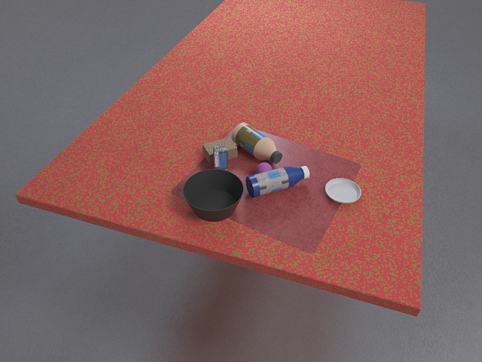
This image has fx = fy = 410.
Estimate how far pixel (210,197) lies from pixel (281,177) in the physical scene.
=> 16.8 cm
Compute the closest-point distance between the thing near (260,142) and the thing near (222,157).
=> 6.6 cm
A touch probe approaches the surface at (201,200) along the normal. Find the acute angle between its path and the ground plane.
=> 90 deg
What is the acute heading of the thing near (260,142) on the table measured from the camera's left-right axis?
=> 49 deg
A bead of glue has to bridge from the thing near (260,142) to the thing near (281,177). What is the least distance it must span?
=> 3.5 cm
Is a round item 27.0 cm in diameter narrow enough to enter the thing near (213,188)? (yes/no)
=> no
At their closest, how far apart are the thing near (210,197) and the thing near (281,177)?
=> 2.2 cm
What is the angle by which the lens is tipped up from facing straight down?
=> 48 deg
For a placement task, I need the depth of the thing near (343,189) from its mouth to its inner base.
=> 1.0 cm
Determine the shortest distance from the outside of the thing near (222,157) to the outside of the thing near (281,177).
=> 6.9 cm
